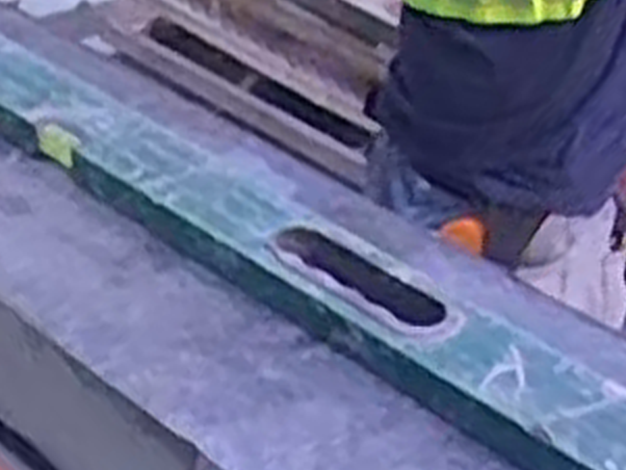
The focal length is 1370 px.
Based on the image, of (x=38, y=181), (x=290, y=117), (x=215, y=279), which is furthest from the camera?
(x=290, y=117)

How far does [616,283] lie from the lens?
1.59 meters

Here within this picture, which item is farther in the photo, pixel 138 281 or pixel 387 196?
pixel 387 196

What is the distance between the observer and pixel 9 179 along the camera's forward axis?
33.45 inches

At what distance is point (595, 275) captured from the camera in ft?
5.07

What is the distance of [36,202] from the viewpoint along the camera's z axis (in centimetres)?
82.0

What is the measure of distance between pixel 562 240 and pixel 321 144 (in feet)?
4.44

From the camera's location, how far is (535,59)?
4.870 feet

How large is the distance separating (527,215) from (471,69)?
178 mm

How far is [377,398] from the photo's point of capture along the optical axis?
0.65m

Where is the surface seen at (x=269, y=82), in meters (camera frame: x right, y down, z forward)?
(-0.093, -0.329, 2.964)

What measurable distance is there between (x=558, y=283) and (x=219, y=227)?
2.774 ft

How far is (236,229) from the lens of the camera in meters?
0.75

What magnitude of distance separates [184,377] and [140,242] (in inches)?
5.16

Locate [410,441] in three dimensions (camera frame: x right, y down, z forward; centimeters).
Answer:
(4.5, 9.5, 62.7)

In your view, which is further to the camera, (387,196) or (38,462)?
(387,196)

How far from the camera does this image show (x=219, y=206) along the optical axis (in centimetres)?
76.7

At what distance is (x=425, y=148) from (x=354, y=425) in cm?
101.6

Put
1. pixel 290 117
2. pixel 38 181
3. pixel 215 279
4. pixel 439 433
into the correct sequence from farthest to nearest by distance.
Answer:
pixel 290 117 → pixel 38 181 → pixel 215 279 → pixel 439 433

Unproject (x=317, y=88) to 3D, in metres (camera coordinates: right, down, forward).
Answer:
(0.009, -0.310, 2.905)

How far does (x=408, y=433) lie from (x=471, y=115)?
963 millimetres

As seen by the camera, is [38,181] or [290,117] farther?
[290,117]

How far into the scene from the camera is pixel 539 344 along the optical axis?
0.66 m
